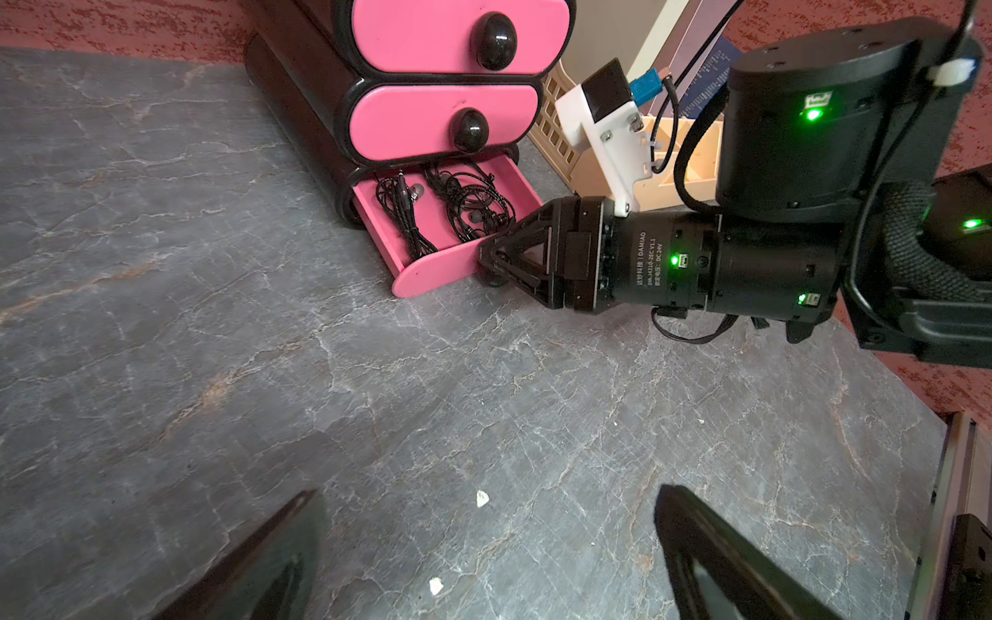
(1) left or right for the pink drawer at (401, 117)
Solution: left
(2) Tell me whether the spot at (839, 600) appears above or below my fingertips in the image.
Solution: below
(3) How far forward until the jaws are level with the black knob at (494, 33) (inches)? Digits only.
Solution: 8.1
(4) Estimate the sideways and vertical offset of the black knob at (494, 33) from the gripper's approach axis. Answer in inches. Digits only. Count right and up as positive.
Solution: [0.1, 5.2]
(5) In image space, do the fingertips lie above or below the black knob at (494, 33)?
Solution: below
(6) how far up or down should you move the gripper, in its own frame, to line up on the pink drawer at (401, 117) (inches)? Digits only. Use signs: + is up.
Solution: 3.5
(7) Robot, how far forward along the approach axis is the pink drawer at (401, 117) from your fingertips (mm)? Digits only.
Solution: 208
